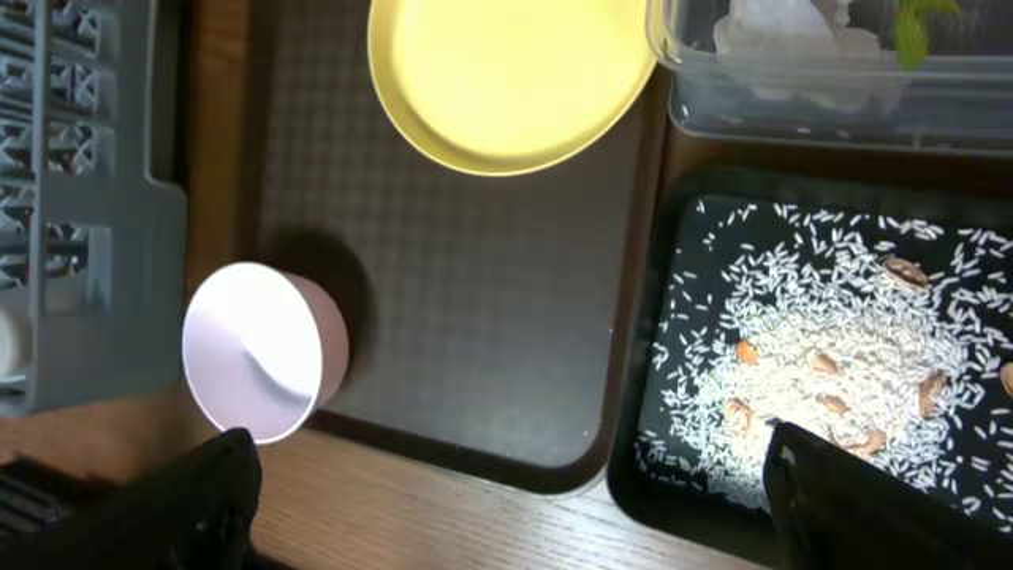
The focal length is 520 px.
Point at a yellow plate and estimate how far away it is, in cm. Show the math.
Position in the image: (512, 76)
Edges: (375, 87), (641, 87)
Size in pixels = 641 − 375 = 266 px
Real size ≈ 16.4 cm
Distance from the camera = focal length × real size ÷ size in pixels = 520 × 16.4 ÷ 266 = 32.1 cm
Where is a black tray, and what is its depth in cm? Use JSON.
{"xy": [687, 513], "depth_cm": 28.3}
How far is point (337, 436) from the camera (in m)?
0.368
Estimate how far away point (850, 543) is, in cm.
7.4
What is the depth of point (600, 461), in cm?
30.0
